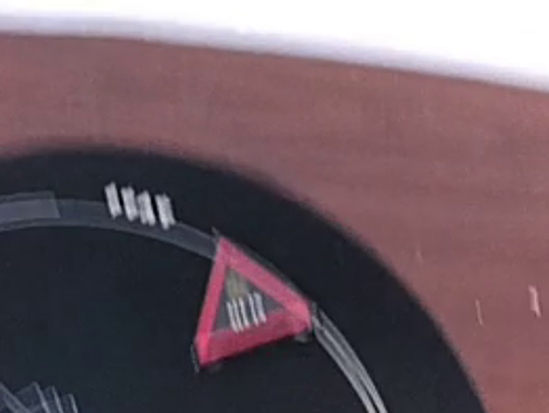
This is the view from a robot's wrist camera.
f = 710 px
Prompt: Can you measure point (353, 40) to point (185, 76)? In inches, please.
Response: Best guess: 4.6 inches.

Prompt: Can you measure point (397, 288) to point (19, 340)? In inches, please.
Response: Best guess: 8.0 inches.

Prompt: Can you measure point (334, 110) to point (112, 122)? In inches, please.
Response: Best guess: 5.6 inches.

